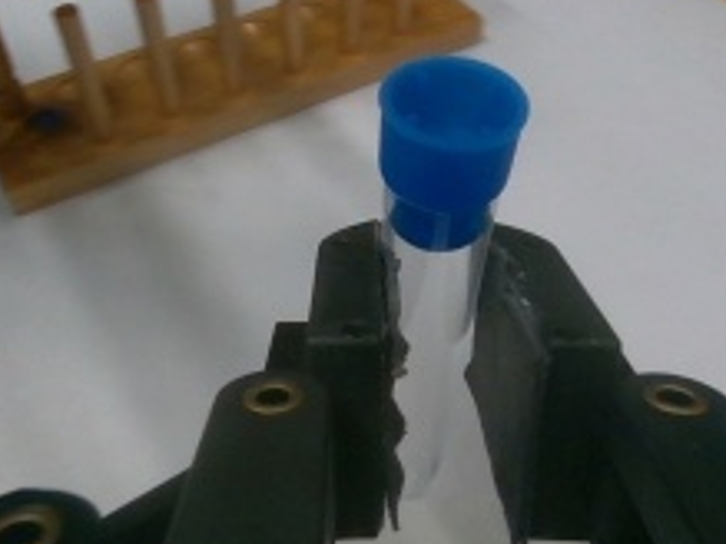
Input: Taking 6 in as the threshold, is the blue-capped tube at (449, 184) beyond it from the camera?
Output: no
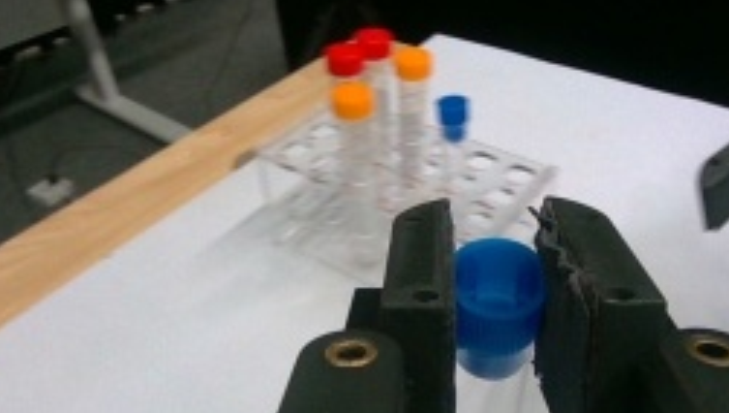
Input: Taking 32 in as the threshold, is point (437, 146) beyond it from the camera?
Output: no
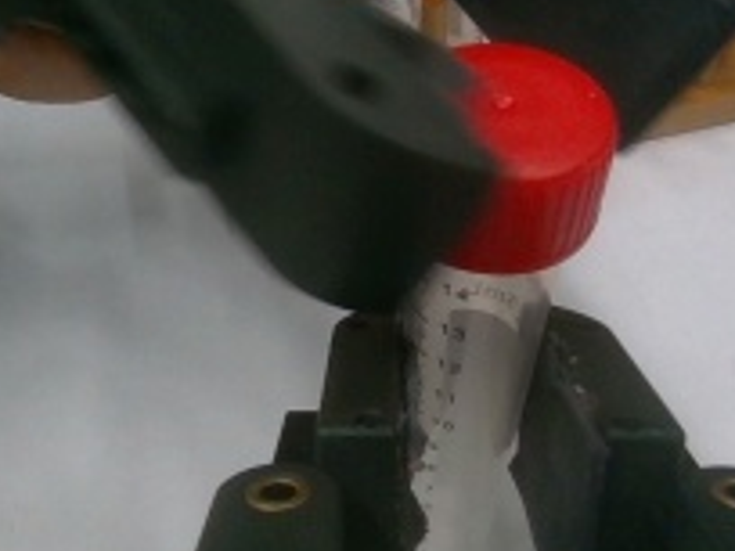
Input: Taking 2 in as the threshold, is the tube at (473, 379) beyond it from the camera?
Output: yes
